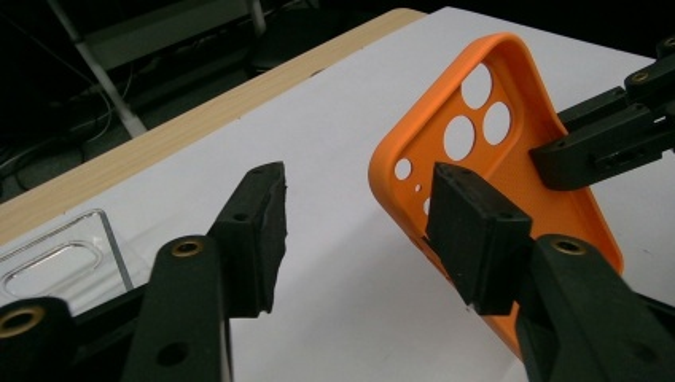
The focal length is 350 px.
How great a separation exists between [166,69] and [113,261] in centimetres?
190.0

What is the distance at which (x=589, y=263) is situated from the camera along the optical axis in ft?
0.206

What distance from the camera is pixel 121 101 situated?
4.798 ft

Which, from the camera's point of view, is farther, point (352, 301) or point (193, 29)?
point (193, 29)

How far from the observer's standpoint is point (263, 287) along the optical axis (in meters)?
0.076

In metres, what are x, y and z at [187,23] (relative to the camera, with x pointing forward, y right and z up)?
(1.521, -0.660, 0.745)

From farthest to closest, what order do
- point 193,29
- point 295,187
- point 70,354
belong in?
point 193,29, point 295,187, point 70,354

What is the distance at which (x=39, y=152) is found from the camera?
4.836 feet

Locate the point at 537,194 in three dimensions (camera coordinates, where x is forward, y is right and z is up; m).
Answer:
(0.150, 0.088, -0.002)

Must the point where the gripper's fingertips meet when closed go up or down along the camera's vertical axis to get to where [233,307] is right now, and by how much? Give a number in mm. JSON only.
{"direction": "down", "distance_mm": 20}

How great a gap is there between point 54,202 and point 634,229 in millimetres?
538

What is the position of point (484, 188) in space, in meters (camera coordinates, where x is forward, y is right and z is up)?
(0.084, 0.036, 0.000)

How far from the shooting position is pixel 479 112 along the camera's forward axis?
13.0 centimetres

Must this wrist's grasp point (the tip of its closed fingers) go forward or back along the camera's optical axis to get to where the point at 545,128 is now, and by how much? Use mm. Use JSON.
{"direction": "forward", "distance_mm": 26}

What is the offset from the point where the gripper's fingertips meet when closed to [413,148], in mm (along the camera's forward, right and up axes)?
(6, 16, 21)

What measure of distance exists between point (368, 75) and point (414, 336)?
323mm

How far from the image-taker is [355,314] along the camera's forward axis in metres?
0.237

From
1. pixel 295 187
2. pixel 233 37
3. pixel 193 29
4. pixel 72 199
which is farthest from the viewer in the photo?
pixel 233 37

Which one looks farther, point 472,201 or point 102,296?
point 102,296

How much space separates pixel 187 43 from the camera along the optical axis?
6.499 ft

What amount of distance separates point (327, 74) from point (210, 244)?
41.0 centimetres

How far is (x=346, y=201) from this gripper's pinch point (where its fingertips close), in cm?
19.3

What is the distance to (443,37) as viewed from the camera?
19.14 inches

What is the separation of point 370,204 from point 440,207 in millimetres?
210

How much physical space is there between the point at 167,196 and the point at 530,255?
0.329m

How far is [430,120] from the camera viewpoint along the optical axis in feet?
0.390

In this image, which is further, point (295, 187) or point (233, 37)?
point (233, 37)
